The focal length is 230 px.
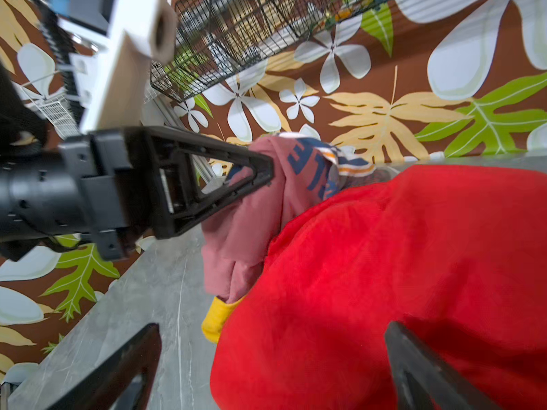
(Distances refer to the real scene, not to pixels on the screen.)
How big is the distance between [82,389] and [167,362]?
0.39 m

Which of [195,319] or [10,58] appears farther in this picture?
[10,58]

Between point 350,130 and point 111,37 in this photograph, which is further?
point 350,130

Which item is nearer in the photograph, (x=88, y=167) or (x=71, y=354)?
(x=88, y=167)

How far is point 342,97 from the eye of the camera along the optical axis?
1.572 feet

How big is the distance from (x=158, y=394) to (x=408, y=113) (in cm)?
61.4

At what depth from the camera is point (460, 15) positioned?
0.32 m

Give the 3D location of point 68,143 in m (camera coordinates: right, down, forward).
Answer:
(-0.099, -0.028, 0.110)

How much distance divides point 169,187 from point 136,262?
0.64 meters

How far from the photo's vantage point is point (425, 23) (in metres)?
0.34

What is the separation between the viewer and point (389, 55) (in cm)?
39.2

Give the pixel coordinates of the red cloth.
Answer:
[440, 266]

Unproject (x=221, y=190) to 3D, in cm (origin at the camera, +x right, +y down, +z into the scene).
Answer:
(-3.8, -1.0, 16.6)

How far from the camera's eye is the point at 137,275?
2.016 feet

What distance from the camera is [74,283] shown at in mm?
625

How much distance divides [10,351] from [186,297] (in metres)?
0.47

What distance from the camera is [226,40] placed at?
50.3cm

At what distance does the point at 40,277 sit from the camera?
57.1 centimetres
